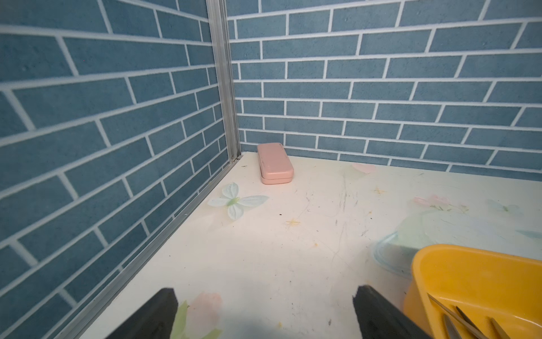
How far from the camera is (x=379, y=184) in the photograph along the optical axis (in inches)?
15.49

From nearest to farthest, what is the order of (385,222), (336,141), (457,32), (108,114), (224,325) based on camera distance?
(224,325) → (108,114) → (385,222) → (457,32) → (336,141)

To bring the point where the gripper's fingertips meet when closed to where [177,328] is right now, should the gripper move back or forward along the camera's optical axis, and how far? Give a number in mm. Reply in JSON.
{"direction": "forward", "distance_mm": 103}

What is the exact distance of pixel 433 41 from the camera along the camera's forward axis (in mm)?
356

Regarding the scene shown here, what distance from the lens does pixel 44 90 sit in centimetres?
19.8

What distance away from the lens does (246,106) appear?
543 millimetres

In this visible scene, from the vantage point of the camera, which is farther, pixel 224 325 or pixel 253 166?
pixel 253 166

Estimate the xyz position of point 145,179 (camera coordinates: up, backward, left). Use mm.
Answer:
(1, -333, 211)

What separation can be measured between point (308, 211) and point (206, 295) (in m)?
0.199

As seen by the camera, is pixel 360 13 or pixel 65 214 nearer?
pixel 65 214

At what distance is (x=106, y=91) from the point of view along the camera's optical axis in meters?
0.255

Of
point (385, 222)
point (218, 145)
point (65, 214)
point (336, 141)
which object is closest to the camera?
point (65, 214)

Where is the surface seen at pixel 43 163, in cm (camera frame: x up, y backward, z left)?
(1.7, -20.3, 23.9)

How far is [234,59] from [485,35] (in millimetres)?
496

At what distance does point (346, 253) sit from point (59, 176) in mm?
368

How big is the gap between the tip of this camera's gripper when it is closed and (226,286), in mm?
163

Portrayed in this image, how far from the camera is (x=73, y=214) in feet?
0.775

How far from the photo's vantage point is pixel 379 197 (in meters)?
0.360

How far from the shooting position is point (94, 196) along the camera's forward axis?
0.258 metres

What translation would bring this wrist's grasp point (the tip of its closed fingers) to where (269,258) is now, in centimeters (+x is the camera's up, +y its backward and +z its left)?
(-5.1, -16.8, -0.6)

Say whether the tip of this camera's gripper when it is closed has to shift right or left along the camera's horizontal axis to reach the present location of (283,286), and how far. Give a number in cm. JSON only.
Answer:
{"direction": "right", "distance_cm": 2.2}

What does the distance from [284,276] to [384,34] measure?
0.457 m

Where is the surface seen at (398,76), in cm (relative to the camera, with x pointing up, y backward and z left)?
(20.4, -39.8, -28.0)

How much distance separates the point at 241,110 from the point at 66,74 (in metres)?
0.384

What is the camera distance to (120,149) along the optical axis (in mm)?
285

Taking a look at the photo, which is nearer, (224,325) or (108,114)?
(224,325)
